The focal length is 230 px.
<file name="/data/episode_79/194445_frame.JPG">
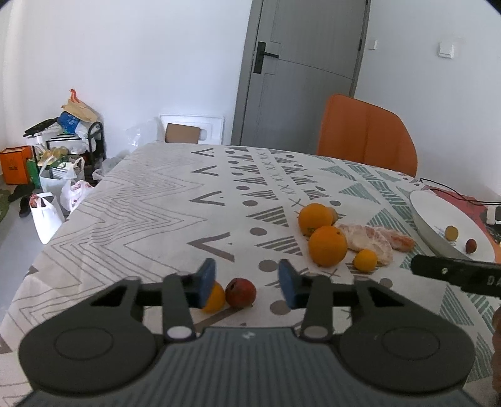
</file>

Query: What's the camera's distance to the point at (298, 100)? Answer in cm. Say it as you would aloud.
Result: one hundred fifty-four centimetres
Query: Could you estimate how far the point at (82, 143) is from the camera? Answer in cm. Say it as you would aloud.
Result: one hundred twenty-eight centimetres
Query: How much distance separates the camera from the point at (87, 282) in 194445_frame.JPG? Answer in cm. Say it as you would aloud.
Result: sixteen centimetres
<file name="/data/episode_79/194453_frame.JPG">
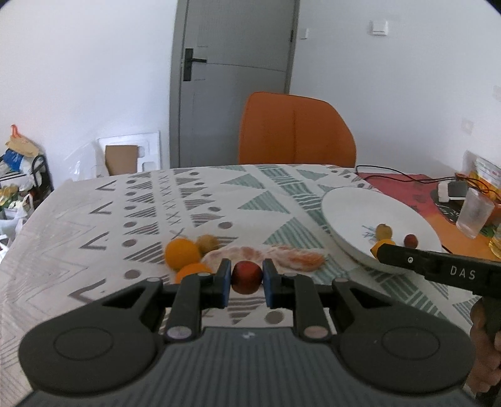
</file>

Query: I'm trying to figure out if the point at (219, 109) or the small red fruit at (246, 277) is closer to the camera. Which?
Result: the small red fruit at (246, 277)
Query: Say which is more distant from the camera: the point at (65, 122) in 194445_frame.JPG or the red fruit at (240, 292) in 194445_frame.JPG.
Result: the point at (65, 122) in 194445_frame.JPG
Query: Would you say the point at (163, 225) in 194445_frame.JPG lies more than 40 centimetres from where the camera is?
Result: no
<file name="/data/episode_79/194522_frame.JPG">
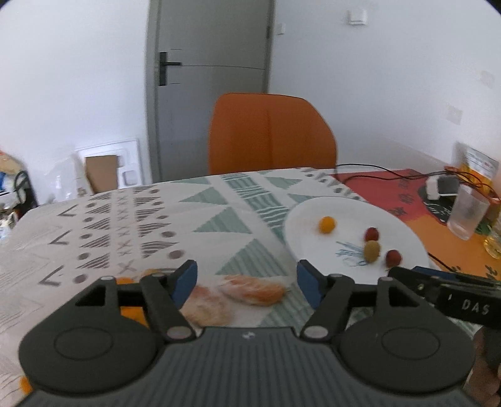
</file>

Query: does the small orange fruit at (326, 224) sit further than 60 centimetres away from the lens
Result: no
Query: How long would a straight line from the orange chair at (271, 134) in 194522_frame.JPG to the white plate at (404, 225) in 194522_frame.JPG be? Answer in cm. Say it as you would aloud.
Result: fifty-seven centimetres
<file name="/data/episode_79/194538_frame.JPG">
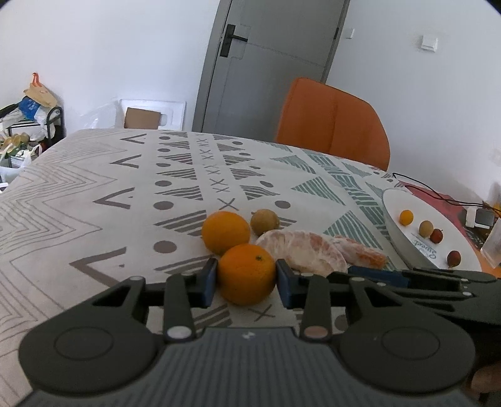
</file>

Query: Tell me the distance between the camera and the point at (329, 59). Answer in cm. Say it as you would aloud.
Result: one hundred thirty-nine centimetres
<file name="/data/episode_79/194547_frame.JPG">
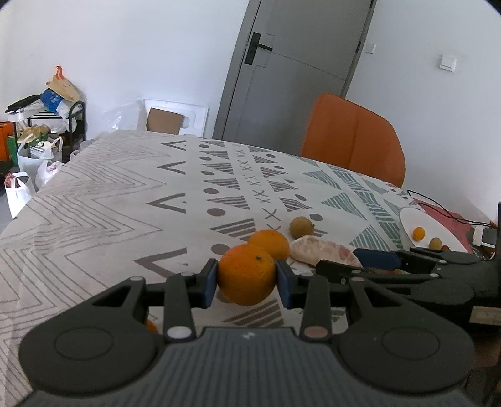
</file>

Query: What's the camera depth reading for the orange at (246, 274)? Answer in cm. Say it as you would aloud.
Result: thirteen centimetres
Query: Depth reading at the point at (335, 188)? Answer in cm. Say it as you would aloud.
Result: thirty-nine centimetres
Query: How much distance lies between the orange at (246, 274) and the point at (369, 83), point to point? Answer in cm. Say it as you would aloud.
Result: one hundred sixty-six centimetres
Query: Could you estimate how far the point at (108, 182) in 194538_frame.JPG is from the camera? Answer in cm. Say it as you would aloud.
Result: twenty-two centimetres
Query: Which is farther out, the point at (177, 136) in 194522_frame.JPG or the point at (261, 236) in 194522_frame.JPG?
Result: the point at (177, 136) in 194522_frame.JPG
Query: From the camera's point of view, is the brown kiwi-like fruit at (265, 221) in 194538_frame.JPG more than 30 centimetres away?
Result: no
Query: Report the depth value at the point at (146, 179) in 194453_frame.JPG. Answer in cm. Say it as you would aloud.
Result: forty-one centimetres
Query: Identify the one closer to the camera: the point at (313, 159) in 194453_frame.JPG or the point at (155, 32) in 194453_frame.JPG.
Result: the point at (313, 159) in 194453_frame.JPG
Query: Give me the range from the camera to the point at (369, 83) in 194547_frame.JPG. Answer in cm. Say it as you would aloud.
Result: one hundred twenty-six centimetres
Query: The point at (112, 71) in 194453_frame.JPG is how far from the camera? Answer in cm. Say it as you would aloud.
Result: one hundred fourteen centimetres
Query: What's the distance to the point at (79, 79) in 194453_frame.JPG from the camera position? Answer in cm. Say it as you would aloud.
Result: one hundred seven centimetres
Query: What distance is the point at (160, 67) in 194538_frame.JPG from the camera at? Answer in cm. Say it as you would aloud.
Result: one hundred twenty-two centimetres
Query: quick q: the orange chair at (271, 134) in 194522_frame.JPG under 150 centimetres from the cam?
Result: yes
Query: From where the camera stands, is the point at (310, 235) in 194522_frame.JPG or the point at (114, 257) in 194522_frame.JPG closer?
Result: the point at (114, 257) in 194522_frame.JPG
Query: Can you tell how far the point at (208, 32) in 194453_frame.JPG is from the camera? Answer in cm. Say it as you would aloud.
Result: one hundred twenty-one centimetres
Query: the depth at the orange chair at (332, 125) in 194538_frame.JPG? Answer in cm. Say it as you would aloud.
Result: seventy-three centimetres
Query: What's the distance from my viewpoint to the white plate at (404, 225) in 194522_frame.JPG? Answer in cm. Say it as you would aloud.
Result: thirty centimetres
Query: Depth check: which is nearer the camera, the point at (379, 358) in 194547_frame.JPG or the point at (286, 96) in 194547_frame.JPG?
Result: the point at (379, 358) in 194547_frame.JPG
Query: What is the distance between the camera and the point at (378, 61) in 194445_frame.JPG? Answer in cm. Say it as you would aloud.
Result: one hundred nineteen centimetres
